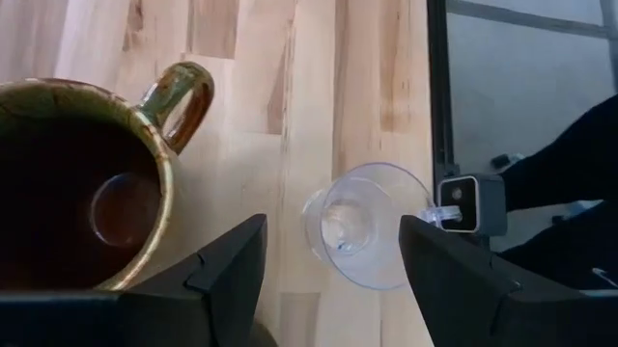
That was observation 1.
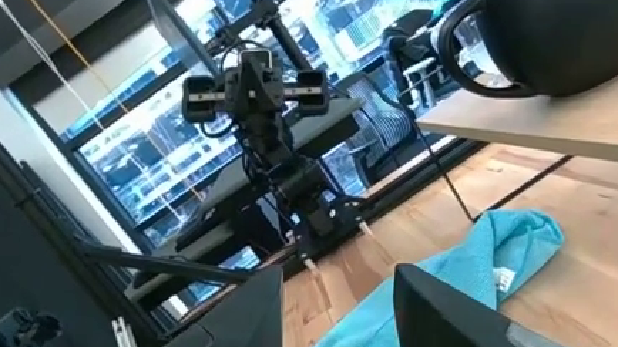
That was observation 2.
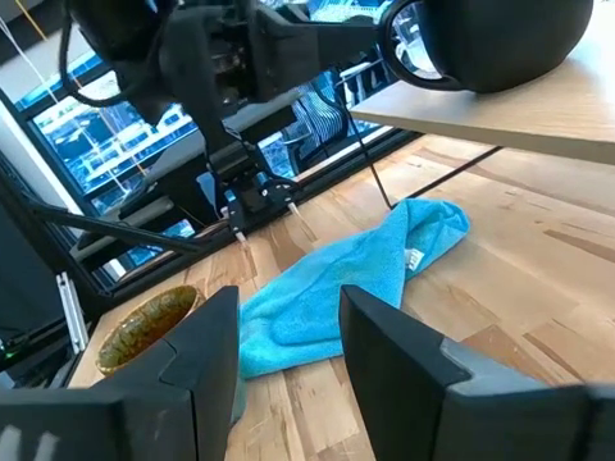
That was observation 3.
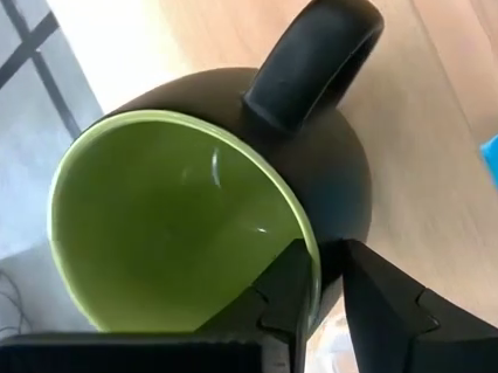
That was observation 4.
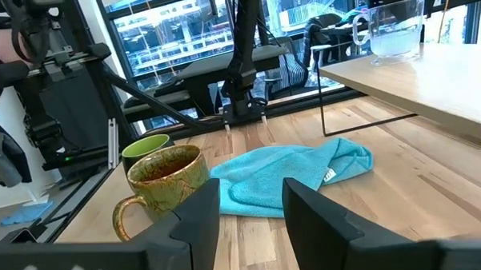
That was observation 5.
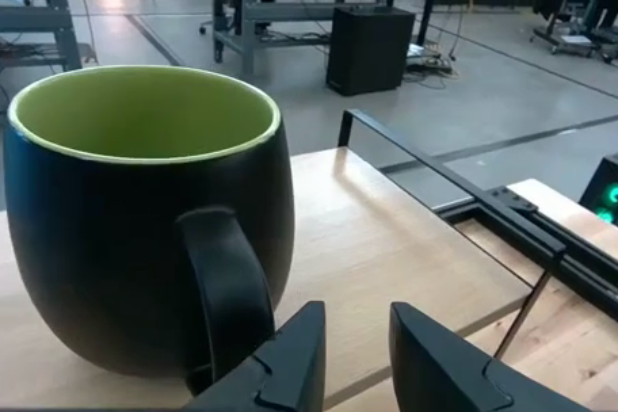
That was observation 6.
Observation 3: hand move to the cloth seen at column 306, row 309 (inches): right 1.7, then down 6.8, then forward 11.0
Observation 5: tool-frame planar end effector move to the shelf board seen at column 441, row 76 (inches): right 9.4, then up 1.0
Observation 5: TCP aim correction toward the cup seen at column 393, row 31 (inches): right 10.0, then up 3.2
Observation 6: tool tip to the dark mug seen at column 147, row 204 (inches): 2.8
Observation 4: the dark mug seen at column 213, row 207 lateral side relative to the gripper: left
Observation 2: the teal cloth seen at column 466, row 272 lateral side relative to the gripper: right
